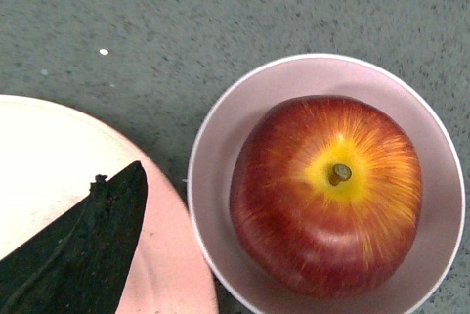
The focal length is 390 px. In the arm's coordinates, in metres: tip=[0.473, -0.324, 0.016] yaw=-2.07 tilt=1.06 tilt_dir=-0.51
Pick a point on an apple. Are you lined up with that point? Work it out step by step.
Apple: pixel (325, 191)
Going straight down, the gripper lands at: (295, 216)
Offset right in the image: about 0.011 m
Offset up in the image: about 0.008 m
Image right, in the arm's axes = (cos(yaw), sin(yaw)) = (cos(-2.07), sin(-2.07)) = (-0.479, -0.878)
Image up, in the arm's axes = (-sin(yaw), cos(yaw)) = (0.878, -0.479)
Move = offset right * image right + offset up * image up = 0.011 * (-0.479, -0.878) + 0.008 * (0.878, -0.479) = (0.002, -0.013) m
Goal = tip + move = (0.473, -0.324) + (0.002, -0.013) = (0.475, -0.337) m
Length of the move = sqrt(0.002^2 + (-0.013)^2) = 0.013 m
Lined up (within 0.02 m)? 0.013 < 0.02, so yes
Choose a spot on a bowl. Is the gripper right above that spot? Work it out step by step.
Bowl: pixel (313, 73)
Going straight down, the gripper lands at: (295, 216)
Offset right in the image: about 0.013 m
Offset up in the image: about 0.076 m
Image right, in the arm's axes = (cos(yaw), sin(yaw)) = (cos(-2.07), sin(-2.07)) = (-0.479, -0.878)
Image up, in the arm's axes = (-sin(yaw), cos(yaw)) = (0.878, -0.479)
Move = offset right * image right + offset up * image up = 0.013 * (-0.479, -0.878) + 0.076 * (0.878, -0.479) = (0.061, -0.048) m
Goal = tip + move = (0.473, -0.324) + (0.061, -0.048) = (0.534, -0.372) m
Length of the move = sqrt(0.061^2 + (-0.048)^2) = 0.078 m
Lined up (within 0.02 m)? 0.078 >= 0.02, so no
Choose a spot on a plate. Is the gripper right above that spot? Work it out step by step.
Plate: pixel (32, 155)
Going straight down, the gripper lands at: (295, 216)
Offset right in the image: about -0.126 m
Offset up in the image: about 0.042 m
Image right, in the arm's axes = (cos(yaw), sin(yaw)) = (cos(-2.07), sin(-2.07)) = (-0.479, -0.878)
Image up, in the arm's axes = (-sin(yaw), cos(yaw)) = (0.878, -0.479)
Move = offset right * image right + offset up * image up = -0.126 * (-0.479, -0.878) + 0.042 * (0.878, -0.479) = (0.097, 0.091) m
Goal = tip + move = (0.473, -0.324) + (0.097, 0.091) = (0.570, -0.233) m
Length of the move = sqrt(0.097^2 + 0.091^2) = 0.133 m
Lined up (within 0.02 m)? 0.133 >= 0.02, so no
